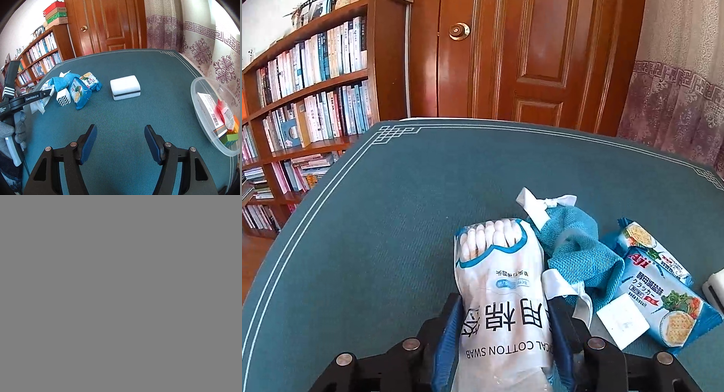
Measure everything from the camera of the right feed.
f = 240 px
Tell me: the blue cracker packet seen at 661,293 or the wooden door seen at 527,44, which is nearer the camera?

The blue cracker packet.

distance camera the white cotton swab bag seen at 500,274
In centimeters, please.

10.6 centimeters.

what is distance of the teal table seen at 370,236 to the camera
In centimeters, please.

20.0 centimeters.

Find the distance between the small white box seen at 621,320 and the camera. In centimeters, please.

10.8 centimeters.

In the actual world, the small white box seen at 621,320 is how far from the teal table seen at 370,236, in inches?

8.4 inches.

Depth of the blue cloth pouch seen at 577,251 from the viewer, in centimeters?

13.6 centimeters.

